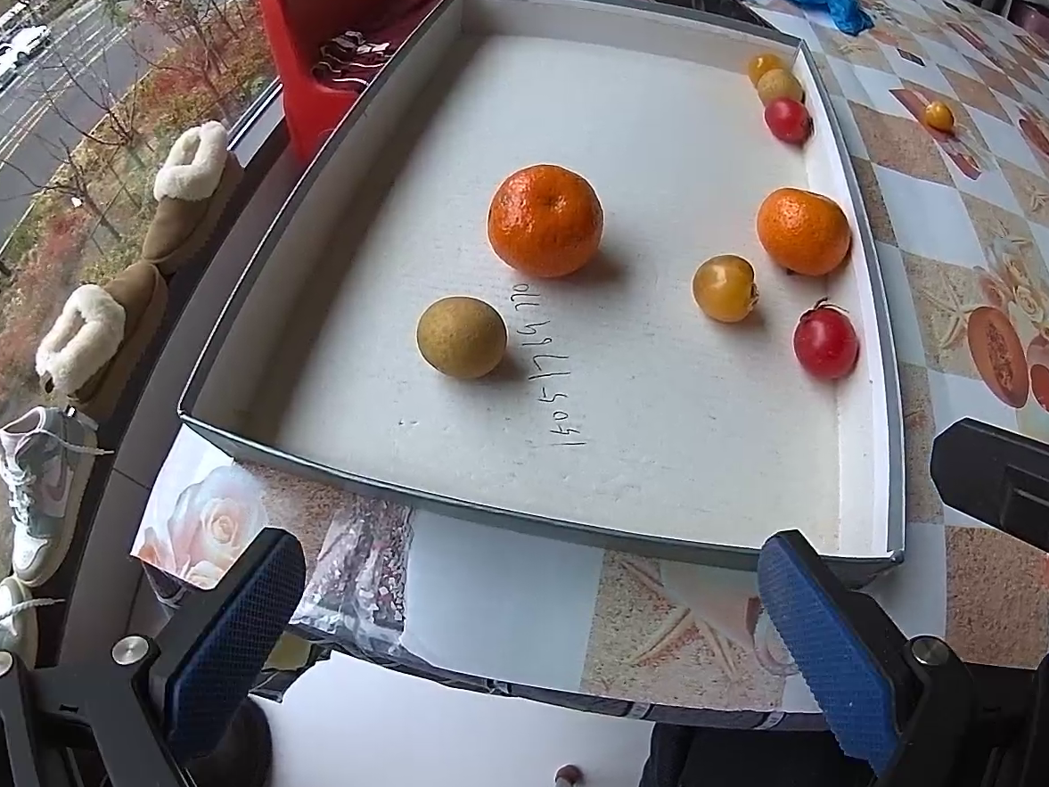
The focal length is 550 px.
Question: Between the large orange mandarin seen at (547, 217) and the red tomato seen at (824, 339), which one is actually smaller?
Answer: the red tomato

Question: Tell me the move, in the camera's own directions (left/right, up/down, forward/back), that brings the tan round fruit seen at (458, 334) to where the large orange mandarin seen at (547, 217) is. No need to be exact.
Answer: right 26 mm, up 38 mm and forward 11 mm

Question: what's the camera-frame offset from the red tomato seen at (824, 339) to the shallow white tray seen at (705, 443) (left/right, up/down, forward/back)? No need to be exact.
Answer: left 44 mm, down 34 mm and forward 1 mm

